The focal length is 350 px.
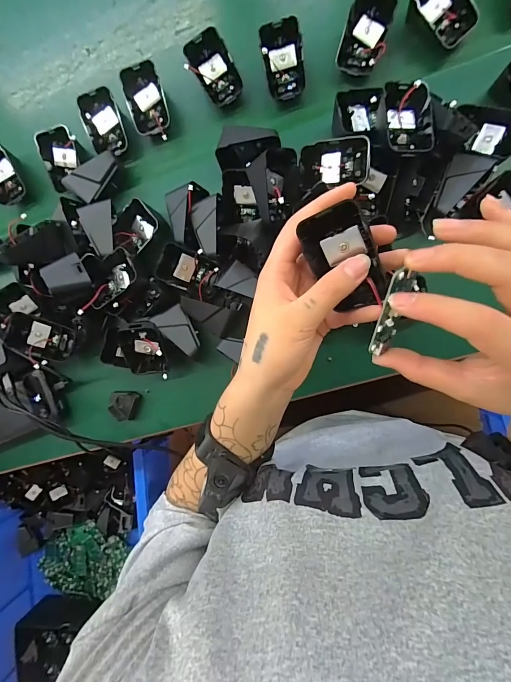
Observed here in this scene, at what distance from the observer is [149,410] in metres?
0.43

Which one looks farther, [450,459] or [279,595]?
[450,459]

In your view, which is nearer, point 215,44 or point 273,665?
point 273,665

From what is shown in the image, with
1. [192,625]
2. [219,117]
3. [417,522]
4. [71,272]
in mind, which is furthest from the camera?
[219,117]

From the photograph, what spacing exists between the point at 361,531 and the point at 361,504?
2.1 centimetres

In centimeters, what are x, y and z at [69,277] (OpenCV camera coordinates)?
(-19.5, -6.7, 36.6)

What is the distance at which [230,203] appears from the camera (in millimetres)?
388

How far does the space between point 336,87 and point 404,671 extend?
50.3cm

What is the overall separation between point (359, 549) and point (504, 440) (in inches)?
7.07

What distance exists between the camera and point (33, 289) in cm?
41.7

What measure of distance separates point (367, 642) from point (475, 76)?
0.51 m

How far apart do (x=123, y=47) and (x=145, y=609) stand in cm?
59.1

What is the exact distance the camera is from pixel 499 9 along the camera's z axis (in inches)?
14.12

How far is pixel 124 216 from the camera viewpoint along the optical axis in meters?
0.40

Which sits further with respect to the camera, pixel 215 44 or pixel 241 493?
pixel 215 44

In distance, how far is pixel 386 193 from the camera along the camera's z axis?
14.31 inches

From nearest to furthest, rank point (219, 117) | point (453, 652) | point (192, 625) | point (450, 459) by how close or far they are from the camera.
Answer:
1. point (453, 652)
2. point (192, 625)
3. point (450, 459)
4. point (219, 117)

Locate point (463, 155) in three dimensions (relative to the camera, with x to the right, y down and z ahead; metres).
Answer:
(0.206, -0.183, 0.345)

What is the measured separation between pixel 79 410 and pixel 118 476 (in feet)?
0.97

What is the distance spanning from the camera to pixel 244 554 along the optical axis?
8.69 inches

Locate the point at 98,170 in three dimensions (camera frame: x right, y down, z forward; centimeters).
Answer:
(-18.0, -19.4, 39.8)

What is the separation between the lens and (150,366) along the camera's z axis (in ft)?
1.30

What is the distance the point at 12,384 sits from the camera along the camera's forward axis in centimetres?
41.9
